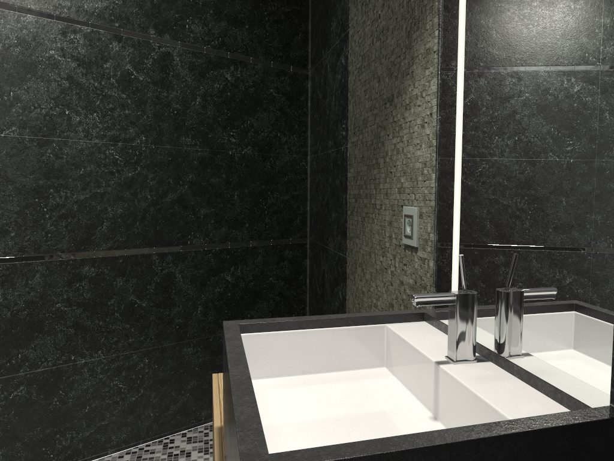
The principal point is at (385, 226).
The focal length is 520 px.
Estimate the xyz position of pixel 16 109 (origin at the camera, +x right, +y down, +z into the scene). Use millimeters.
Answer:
(-1668, -529, 2369)

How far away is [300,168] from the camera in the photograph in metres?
3.50

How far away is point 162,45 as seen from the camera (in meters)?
2.81

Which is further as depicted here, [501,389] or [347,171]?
[347,171]

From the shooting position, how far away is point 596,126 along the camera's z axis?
2.85 feet

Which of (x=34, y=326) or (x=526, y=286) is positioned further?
(x=34, y=326)

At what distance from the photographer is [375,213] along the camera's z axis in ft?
7.07

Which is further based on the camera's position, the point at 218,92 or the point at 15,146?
the point at 218,92

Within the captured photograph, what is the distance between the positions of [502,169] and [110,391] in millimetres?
2515

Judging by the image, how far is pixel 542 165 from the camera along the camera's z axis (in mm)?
1008

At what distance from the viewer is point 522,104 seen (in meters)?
1.07

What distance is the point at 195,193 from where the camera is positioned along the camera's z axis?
9.81 ft

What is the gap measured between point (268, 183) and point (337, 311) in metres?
1.03

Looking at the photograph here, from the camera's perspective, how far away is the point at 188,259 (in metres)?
2.99

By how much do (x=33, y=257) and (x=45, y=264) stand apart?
6 centimetres

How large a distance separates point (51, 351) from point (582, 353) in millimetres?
2568

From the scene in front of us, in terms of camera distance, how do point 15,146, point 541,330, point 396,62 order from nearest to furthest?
point 541,330
point 396,62
point 15,146

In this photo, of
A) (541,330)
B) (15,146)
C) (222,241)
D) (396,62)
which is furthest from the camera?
(222,241)

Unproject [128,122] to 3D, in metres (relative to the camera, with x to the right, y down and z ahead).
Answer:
(-1.33, -0.54, 2.71)

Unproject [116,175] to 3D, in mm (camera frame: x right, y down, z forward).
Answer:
(-1381, -261, 2685)

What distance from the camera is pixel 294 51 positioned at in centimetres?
341

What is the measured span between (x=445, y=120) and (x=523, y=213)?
450 mm

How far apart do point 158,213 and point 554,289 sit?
2439 mm
